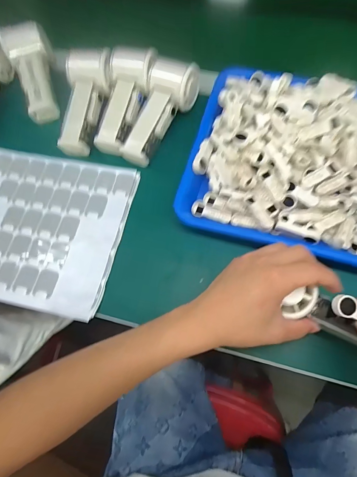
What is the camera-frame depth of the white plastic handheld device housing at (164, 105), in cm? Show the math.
Edges: (181, 61), (141, 167)
True size parallel to the image plane ≈ 15.8 cm
Size in the image = √((181 − 141)² + (167 − 61)²) = 113 px
Focal length ≈ 280 px
Distance = focal length × true size / size in the image = 280 × 15.8 / 113 = 39.2 cm
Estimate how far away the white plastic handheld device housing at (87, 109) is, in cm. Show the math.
Edges: (90, 49), (79, 157)
True size parallel to the image plane ≈ 15.4 cm
Size in the image = √((90 − 79)² + (157 − 49)²) = 109 px
Distance = focal length × true size / size in the image = 280 × 15.4 / 109 = 39.6 cm
